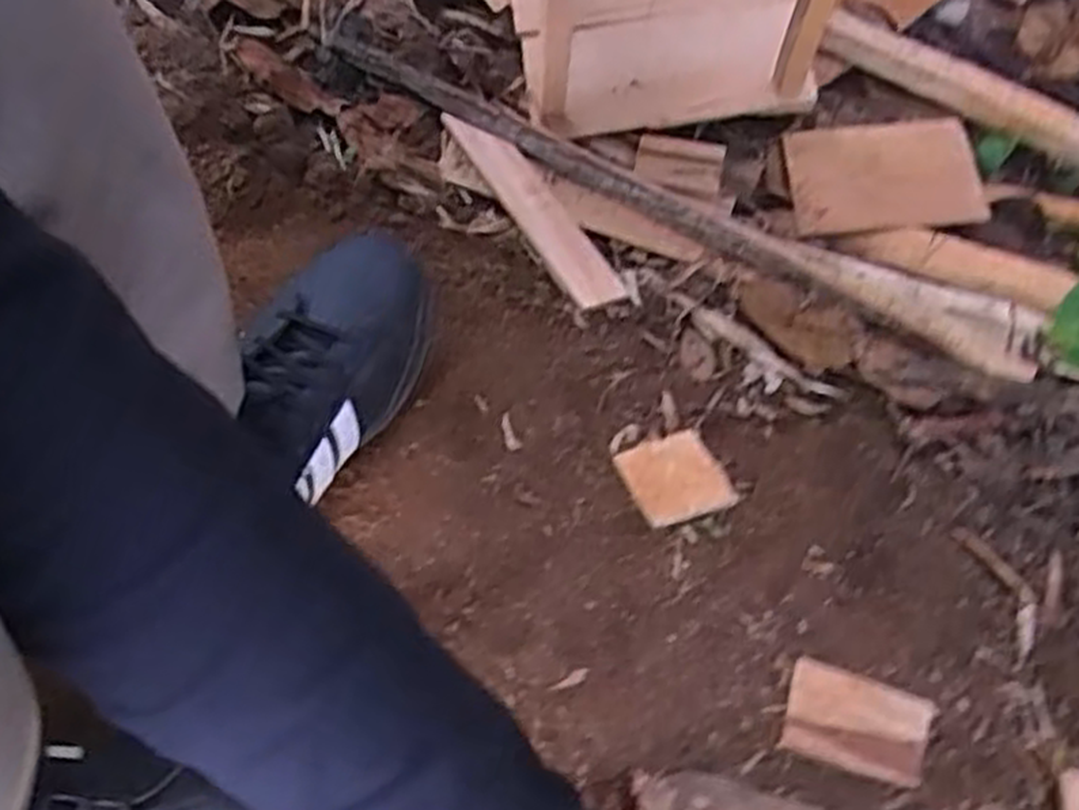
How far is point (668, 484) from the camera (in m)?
0.592
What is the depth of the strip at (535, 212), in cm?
77.5
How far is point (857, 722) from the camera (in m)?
0.498
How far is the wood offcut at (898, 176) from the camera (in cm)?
80.2
